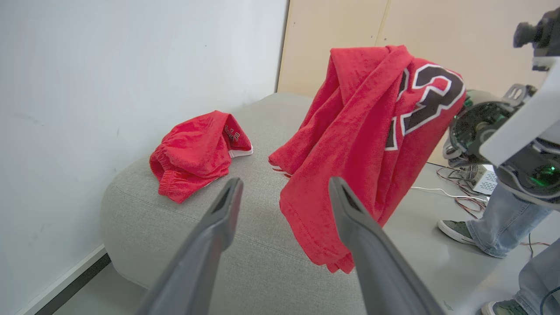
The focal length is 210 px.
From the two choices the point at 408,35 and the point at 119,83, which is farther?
the point at 408,35

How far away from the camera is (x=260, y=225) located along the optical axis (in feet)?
1.162

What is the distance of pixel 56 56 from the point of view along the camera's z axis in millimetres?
352

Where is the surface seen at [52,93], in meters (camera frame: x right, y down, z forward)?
(-0.413, -0.135, 0.364)

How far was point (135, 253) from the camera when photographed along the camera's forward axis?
0.391 m

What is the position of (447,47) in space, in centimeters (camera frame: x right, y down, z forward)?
(91.7, -65.6, 111.3)

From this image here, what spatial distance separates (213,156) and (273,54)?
3.631 ft

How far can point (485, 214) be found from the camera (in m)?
0.794

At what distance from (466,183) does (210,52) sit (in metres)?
1.616

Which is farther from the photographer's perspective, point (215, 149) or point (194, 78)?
point (194, 78)

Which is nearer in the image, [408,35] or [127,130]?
[127,130]

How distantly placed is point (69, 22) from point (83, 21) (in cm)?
2.6

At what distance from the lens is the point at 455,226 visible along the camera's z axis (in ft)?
2.837

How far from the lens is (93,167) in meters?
0.480

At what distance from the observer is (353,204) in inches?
3.38

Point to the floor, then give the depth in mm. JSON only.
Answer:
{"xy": [420, 228], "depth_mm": 914}

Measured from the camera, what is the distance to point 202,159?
14.32 inches

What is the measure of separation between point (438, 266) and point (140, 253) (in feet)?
3.033
